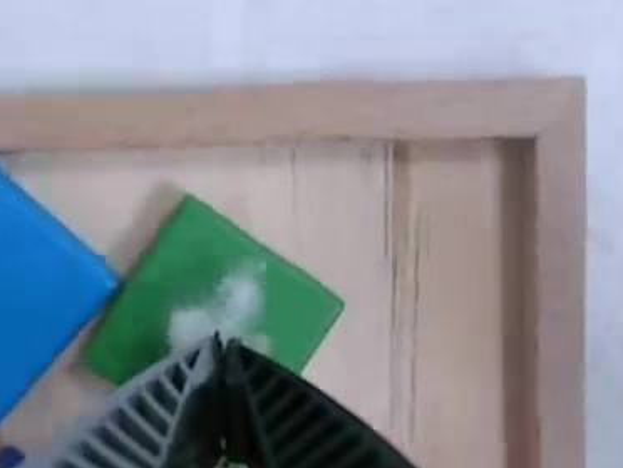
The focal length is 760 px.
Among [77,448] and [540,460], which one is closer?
[77,448]

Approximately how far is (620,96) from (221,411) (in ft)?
0.289

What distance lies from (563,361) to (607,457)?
0.92 inches

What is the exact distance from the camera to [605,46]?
0.452ft

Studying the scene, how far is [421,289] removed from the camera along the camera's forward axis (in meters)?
0.138

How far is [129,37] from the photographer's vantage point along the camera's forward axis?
0.128 metres

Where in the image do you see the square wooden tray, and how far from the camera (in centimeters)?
[551,331], 13.9 centimeters

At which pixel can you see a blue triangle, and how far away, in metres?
(24, 287), 0.124 metres

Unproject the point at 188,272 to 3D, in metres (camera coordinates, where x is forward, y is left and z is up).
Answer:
(0.131, 0.021, -0.007)

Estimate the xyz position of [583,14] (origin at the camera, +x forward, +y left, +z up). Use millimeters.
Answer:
(137, -47, 38)

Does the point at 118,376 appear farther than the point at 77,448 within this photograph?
Yes

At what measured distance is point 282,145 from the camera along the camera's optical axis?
0.131 meters

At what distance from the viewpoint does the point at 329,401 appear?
0.368 ft

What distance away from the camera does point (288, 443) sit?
0.346 feet

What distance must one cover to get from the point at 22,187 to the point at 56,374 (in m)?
0.033

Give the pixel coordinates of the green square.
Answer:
(235, 280)

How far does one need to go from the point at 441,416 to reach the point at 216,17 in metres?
0.081

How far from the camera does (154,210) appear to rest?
129 mm

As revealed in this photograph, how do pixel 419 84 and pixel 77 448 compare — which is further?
pixel 419 84

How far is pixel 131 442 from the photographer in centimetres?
10.1
